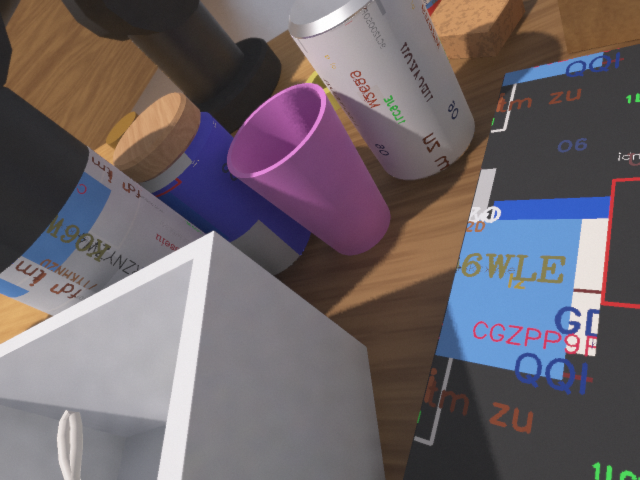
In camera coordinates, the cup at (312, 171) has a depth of 215 mm.
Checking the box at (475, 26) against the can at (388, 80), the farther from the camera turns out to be the box.
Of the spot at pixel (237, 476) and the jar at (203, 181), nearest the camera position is the spot at pixel (237, 476).
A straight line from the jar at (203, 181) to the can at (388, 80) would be 113 mm long.
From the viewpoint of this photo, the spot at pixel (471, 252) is 214 mm away.
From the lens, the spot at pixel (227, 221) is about 260 mm away.
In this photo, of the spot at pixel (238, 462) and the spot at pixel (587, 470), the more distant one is the spot at pixel (587, 470).
